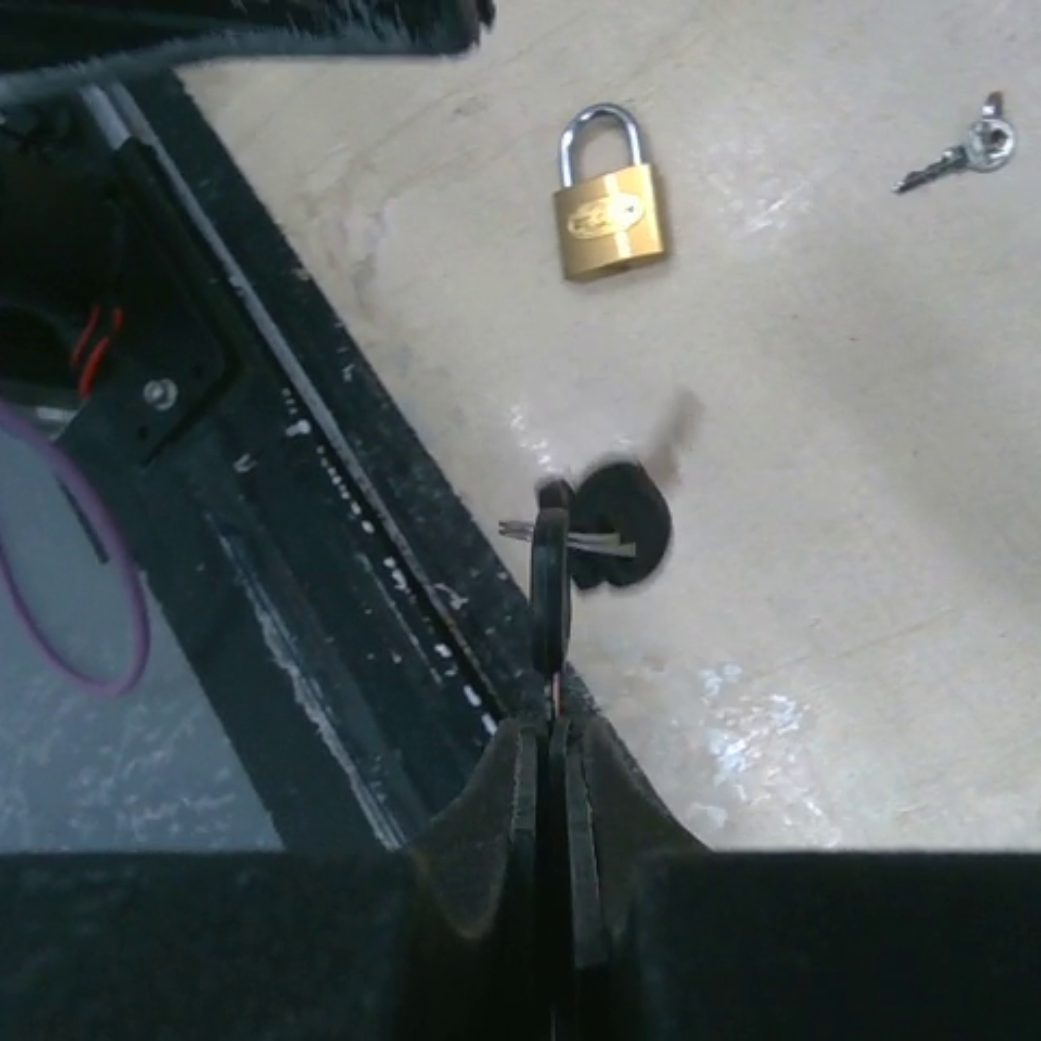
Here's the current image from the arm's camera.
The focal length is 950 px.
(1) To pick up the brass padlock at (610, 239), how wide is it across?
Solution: 34 millimeters.
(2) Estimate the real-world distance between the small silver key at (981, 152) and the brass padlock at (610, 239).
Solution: 116 millimeters.
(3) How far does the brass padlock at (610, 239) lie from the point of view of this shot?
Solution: 316 millimeters.
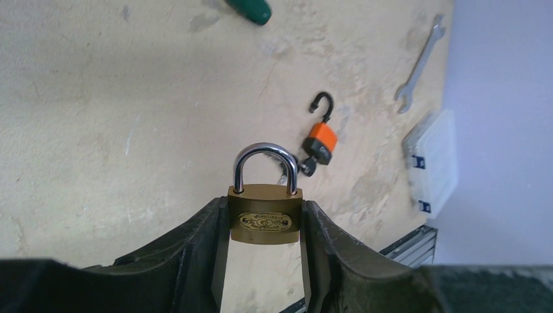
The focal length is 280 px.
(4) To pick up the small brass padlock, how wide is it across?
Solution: 36 millimeters.
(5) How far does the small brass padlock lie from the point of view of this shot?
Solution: 131 millimeters.
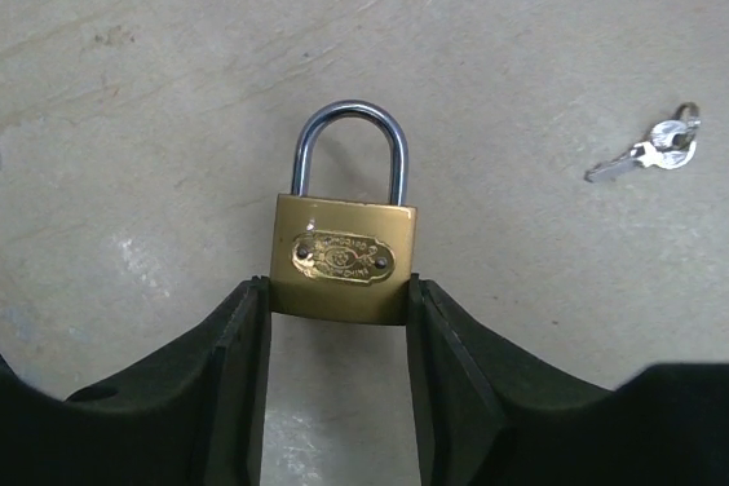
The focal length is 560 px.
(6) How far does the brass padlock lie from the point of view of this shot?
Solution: 143 millimeters.
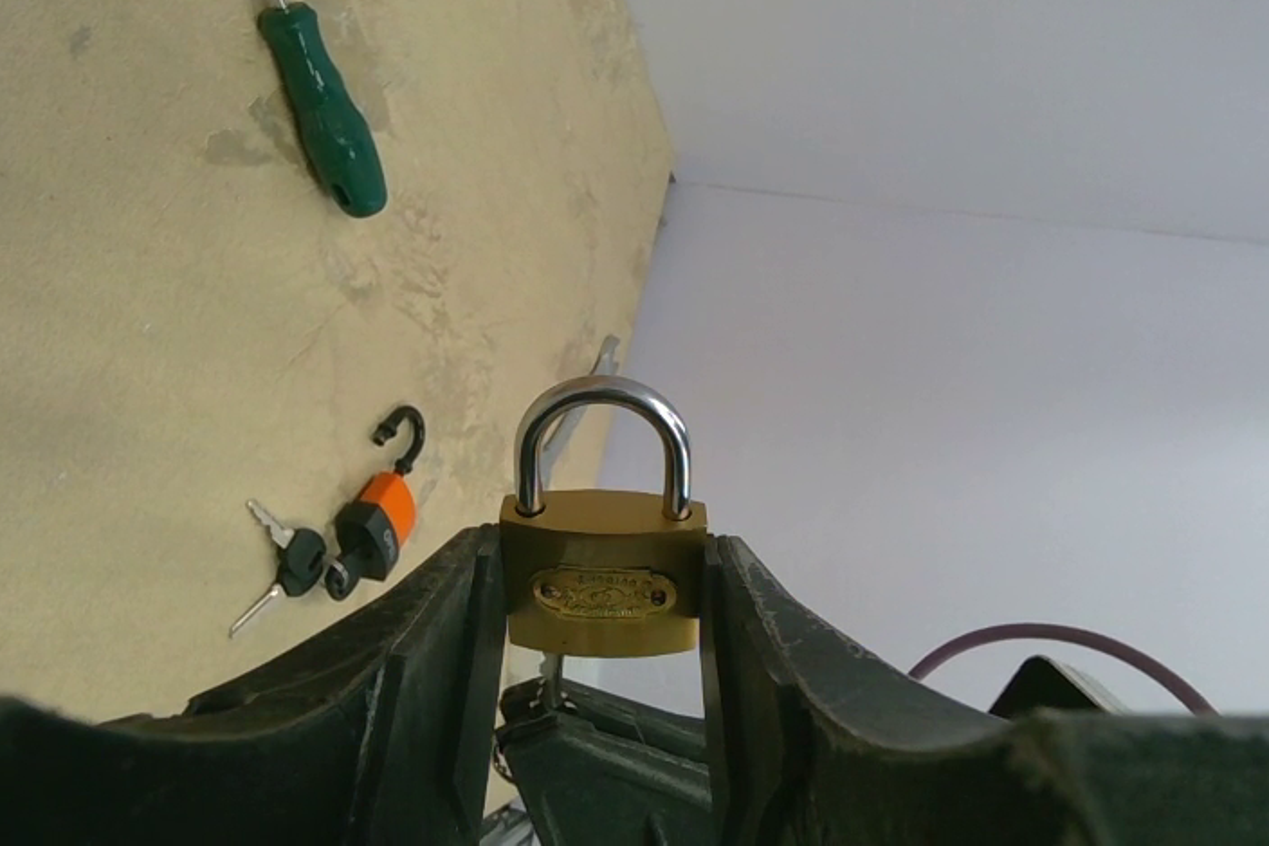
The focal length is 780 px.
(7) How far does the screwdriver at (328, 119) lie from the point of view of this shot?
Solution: 316 millimeters.
